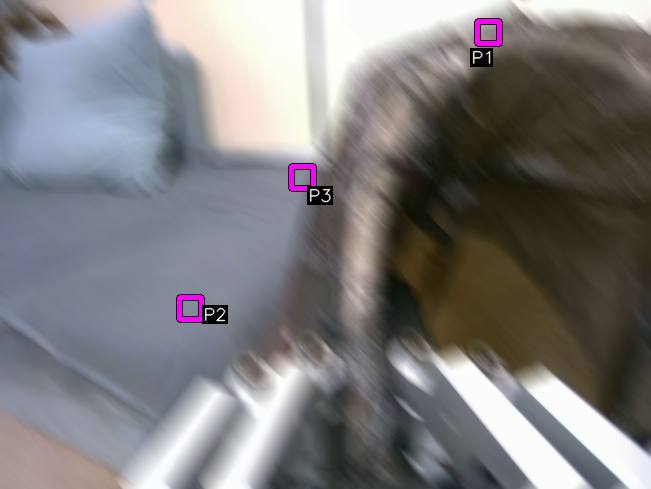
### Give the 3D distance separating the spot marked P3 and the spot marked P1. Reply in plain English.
That's roughly 76.9 centimetres.

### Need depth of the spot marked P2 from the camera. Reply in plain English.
It's 47.1 centimetres away.

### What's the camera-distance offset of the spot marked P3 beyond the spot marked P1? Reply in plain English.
I'd say 75.5 centimetres.

